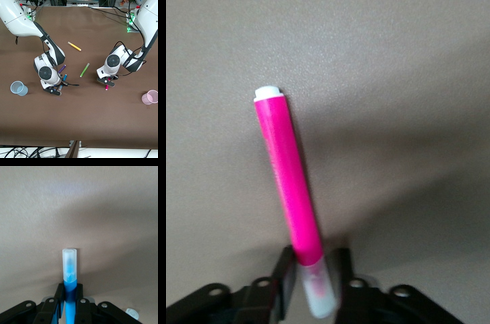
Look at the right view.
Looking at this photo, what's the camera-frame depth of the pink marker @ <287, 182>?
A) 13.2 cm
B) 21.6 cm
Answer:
A) 13.2 cm
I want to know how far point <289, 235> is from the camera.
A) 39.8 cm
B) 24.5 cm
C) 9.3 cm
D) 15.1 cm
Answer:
D) 15.1 cm
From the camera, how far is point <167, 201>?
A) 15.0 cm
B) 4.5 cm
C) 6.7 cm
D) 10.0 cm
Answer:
A) 15.0 cm
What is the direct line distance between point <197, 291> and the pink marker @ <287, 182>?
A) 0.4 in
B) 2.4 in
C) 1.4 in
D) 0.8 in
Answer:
B) 2.4 in
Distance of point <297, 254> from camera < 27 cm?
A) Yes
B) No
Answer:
A) Yes
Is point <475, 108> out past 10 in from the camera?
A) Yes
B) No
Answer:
B) No
